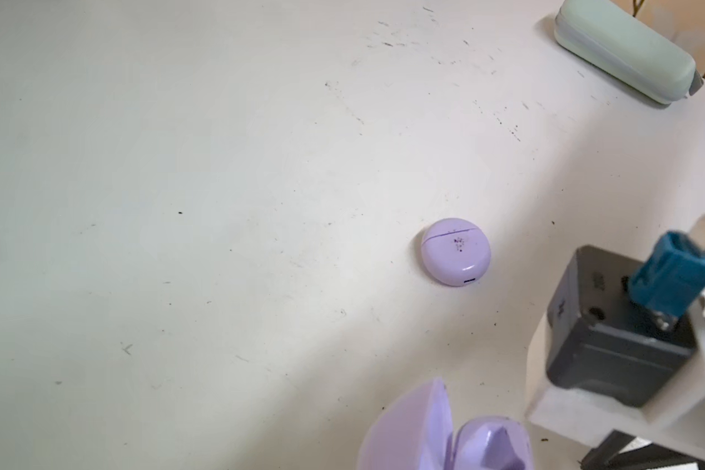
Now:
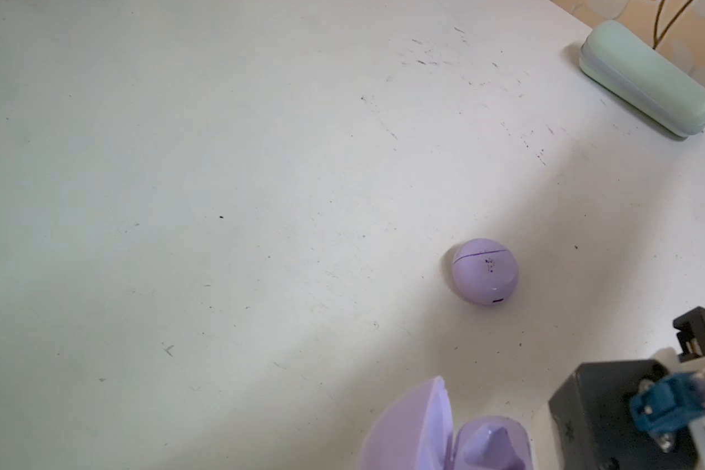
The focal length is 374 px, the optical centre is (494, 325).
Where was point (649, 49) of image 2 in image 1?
[628, 17]
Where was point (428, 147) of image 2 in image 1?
[396, 129]
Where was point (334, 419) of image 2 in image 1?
[301, 409]
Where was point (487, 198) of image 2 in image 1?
[459, 178]
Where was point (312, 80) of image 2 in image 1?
[273, 69]
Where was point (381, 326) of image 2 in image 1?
[348, 314]
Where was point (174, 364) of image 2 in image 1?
[133, 363]
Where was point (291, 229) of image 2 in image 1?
[253, 221]
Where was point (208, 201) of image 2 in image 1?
[167, 197]
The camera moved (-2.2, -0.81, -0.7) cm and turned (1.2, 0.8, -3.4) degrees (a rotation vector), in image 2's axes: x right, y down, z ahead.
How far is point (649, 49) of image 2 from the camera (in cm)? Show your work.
In image 1: (628, 17)
Lens distortion: small, but non-square pixels can throw off triangulation
Depth by eye ≈ 47.3 cm
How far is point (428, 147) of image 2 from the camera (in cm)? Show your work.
In image 1: (396, 129)
Lens distortion: small, but non-square pixels can throw off triangulation
Depth by eye ≈ 33.9 cm
